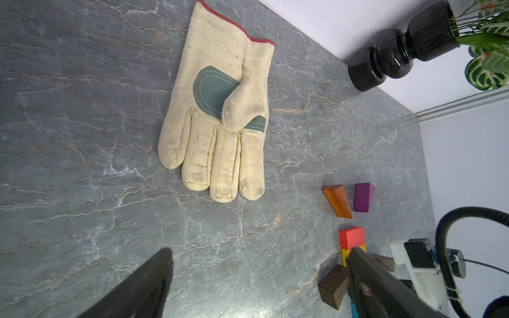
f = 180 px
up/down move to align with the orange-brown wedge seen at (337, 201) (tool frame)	124 mm down
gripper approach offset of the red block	172 mm
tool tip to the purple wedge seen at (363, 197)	351 mm
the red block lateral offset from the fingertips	180 mm right
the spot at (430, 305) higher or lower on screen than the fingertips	Lower
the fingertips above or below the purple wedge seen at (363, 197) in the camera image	Below
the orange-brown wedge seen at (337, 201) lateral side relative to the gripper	Right
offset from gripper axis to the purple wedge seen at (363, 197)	219 mm right and 147 mm down
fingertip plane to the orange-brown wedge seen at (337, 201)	192 mm
